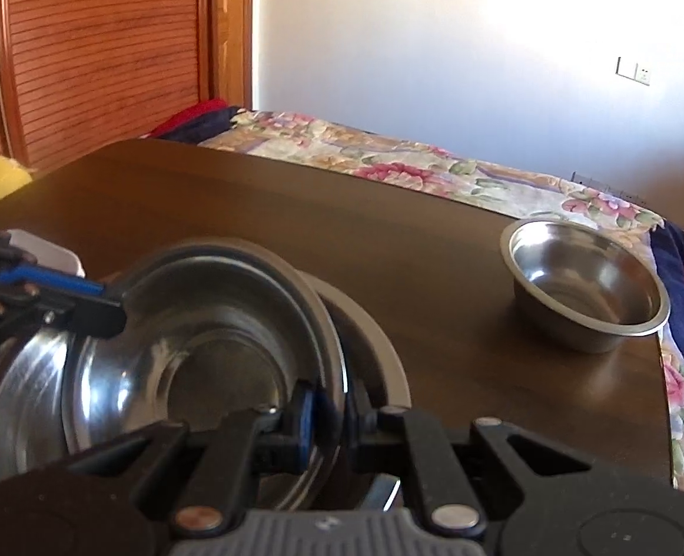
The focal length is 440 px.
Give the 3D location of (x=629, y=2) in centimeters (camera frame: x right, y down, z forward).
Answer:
(121.0, -116.0, 124.6)

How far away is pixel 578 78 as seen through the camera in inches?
60.57

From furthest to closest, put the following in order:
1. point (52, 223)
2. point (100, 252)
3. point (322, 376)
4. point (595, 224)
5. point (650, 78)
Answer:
1. point (650, 78)
2. point (595, 224)
3. point (52, 223)
4. point (100, 252)
5. point (322, 376)

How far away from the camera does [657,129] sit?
1.458 metres

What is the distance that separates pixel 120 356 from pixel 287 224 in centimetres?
21.5

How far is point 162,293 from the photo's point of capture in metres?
0.159

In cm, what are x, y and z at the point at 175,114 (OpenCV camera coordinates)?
(-50.7, -50.5, 120.4)

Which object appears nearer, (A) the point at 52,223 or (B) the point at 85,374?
(B) the point at 85,374

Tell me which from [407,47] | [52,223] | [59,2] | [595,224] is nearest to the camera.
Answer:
[52,223]

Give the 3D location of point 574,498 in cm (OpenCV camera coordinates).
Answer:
(3.6, 3.4, 5.4)

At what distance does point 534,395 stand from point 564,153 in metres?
1.865

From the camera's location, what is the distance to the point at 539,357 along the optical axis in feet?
0.813

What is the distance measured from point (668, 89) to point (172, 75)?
75.92 inches

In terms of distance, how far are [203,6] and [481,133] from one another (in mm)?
1326

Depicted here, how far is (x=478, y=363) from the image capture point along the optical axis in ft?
0.797

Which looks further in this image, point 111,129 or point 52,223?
point 111,129

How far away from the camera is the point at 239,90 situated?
2161 mm

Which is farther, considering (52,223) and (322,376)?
(52,223)

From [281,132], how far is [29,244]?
1130mm

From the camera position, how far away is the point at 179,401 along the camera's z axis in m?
0.164

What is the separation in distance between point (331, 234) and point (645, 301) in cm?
24.4

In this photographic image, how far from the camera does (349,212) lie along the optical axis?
377 mm

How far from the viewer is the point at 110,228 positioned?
0.344 metres
